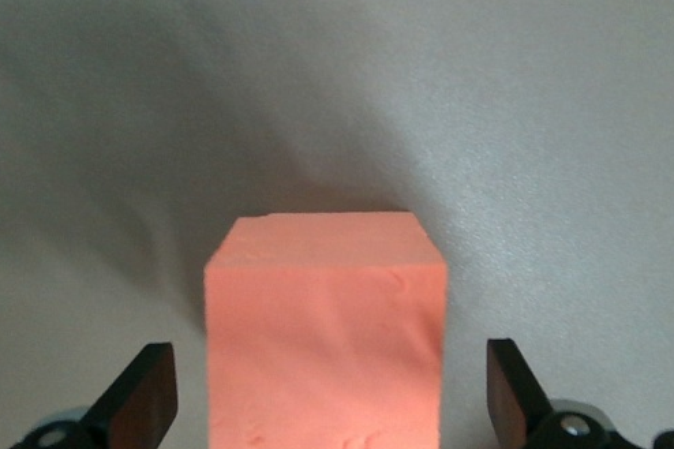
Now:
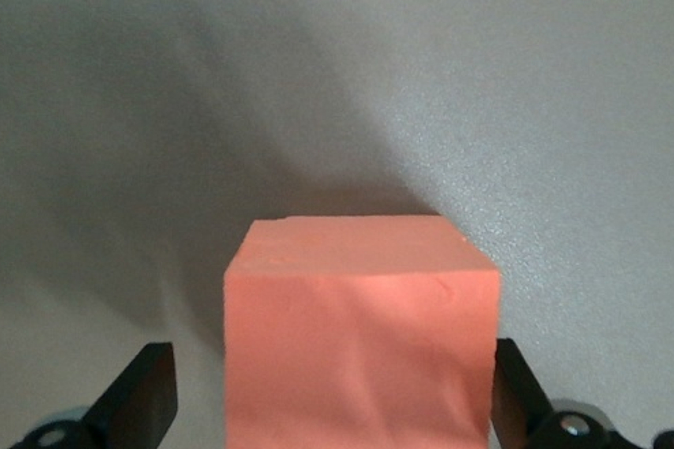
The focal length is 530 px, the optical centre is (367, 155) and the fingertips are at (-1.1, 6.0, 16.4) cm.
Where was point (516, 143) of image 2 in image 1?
[480, 144]
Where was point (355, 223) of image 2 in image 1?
[331, 219]
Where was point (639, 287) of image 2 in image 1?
[595, 276]
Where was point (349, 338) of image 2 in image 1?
[314, 323]
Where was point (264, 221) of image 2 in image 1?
[247, 218]
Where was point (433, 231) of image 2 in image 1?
[397, 227]
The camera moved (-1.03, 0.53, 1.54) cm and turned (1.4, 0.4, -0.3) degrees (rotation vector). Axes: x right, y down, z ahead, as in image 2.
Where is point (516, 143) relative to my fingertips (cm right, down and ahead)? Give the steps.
In image 1: (480, 144)
Lens distortion: small
With the camera's turn undone = (480, 144) rotated by (-1.4, -0.4, 0.3) degrees = (476, 158)
Shift in x = 476 - 516 = -40 px
Pixels from centre = 476 - 367 = 109 px
Depth = (focal length * move right - pixels from centre * move ahead) / shift = (530 * (-1.03) - 109 * 1.54) / (-40) = (-545.9 - 167.86) / (-40) = -713.76 / (-40) = 17.8 cm
Right of the camera = (x - centre x) * depth / focal length = (516 - 367) * 17.8 / 530 = 5.0 cm
Down from the camera = (y - centre y) * depth / focal length = (143 - 155) * 17.8 / 530 = -0.4 cm
Offset = (right, down, depth) - fingertips = (5.0, -0.4, 17.8) - (-1.1, 6.0, 16.4) = (6.1, -6.4, 1.4) cm
Would closing now pinch that exact spot? no
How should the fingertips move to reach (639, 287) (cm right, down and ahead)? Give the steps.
In image 1: (595, 276)
Lens distortion: small
With the camera's turn undone = (595, 276) rotated by (-1.4, -0.4, 0.3) degrees = (591, 291)
Shift in x = 591 - 639 = -48 px
Pixels from centre = 591 - 367 = 224 px
Depth = (focal length * move right - pixels from centre * move ahead) / shift = (530 * (-1.03) - 224 * 1.54) / (-48) = (-545.9 - 344.96) / (-48) = -890.86 / (-48) = 18.6 cm
Right of the camera = (x - centre x) * depth / focal length = (639 - 367) * 18.6 / 530 = 9.5 cm
Down from the camera = (y - centre y) * depth / focal length = (287 - 155) * 18.6 / 530 = 4.6 cm
Offset = (right, down, depth) - fingertips = (9.5, 4.6, 18.6) - (-1.1, 6.0, 16.4) = (10.6, -1.4, 2.2) cm
Would closing now pinch that exact spot? no
